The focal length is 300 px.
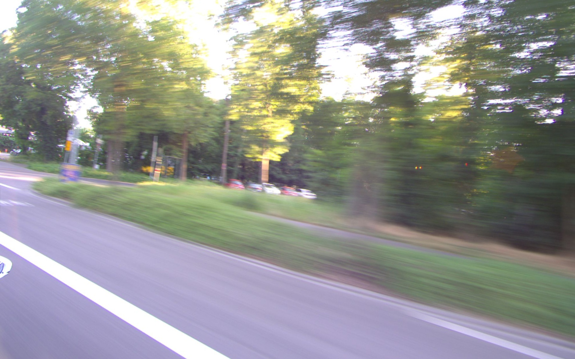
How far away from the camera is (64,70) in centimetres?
963

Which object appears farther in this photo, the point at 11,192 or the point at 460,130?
the point at 11,192

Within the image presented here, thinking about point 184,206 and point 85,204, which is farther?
point 85,204

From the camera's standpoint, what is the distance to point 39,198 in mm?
10773

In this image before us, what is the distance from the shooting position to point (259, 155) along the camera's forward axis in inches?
993

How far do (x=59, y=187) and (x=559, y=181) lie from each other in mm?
17512

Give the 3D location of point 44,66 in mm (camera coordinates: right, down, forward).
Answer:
(-7051, -3364, 8537)

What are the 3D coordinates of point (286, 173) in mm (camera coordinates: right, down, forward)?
(-365, -2046, 45664)

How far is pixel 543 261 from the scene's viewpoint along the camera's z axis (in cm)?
968

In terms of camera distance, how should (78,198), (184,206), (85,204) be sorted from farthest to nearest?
(78,198)
(85,204)
(184,206)

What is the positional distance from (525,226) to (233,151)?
34.5m

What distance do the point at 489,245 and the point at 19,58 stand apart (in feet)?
54.9

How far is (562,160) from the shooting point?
34.0 feet

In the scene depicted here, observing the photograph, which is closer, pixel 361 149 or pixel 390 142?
pixel 361 149

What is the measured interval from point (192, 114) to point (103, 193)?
22.8 meters

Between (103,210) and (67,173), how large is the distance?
6484 mm

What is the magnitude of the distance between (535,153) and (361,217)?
7.86 m

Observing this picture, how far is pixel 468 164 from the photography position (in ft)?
38.2

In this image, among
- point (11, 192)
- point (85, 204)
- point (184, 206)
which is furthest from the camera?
point (11, 192)

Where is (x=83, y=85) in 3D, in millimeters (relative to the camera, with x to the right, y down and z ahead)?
(-7653, -3675, 11032)

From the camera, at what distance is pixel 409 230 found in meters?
12.7

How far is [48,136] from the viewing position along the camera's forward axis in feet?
107

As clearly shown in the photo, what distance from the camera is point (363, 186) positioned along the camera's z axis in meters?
5.83
